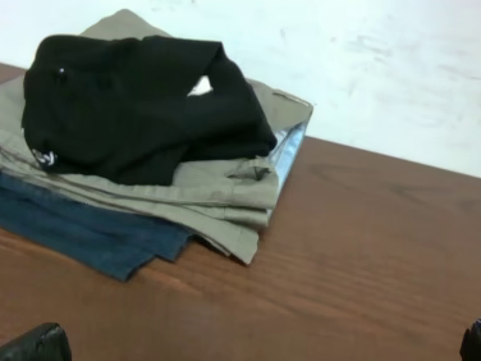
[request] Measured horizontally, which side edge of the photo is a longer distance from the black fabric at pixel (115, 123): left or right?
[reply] Right.
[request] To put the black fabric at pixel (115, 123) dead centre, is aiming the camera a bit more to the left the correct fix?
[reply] Yes.
